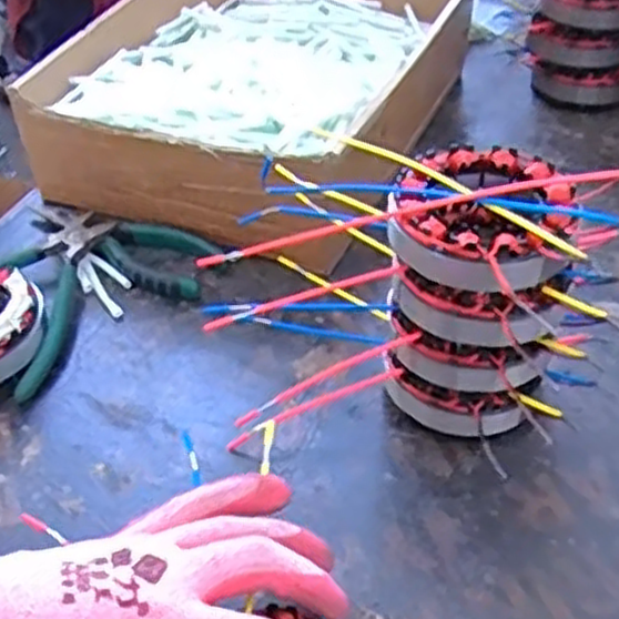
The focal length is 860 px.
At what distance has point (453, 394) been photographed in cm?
44.1

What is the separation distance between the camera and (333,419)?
0.48 m

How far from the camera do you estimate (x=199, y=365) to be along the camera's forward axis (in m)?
0.51

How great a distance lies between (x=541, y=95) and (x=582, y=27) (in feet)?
0.23

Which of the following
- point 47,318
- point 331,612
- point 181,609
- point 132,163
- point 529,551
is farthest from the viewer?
point 132,163

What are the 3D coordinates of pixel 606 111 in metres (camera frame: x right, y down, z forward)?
(0.243, -0.162, 0.708)

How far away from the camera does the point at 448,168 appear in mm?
422

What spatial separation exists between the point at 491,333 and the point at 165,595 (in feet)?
0.61

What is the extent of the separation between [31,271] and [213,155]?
0.475 feet

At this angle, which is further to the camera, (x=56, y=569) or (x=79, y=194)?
(x=79, y=194)

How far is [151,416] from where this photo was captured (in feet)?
1.56

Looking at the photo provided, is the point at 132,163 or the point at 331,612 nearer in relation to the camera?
the point at 331,612

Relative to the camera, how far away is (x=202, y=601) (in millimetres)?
319

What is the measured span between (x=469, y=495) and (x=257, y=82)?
1.092 ft

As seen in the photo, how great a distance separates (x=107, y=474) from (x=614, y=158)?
0.45 meters

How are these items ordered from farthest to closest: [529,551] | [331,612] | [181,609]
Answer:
[529,551] → [331,612] → [181,609]

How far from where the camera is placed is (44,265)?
0.56 meters

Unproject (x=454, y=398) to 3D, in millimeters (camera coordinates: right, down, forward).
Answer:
(74, 46, 441)

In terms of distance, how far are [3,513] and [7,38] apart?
32.70 inches

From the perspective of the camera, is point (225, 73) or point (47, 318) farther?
point (225, 73)

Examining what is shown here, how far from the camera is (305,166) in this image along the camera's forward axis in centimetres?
51.0

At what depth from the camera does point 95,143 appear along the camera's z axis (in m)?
0.56

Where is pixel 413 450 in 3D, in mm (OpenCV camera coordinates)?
(55, 75, 455)
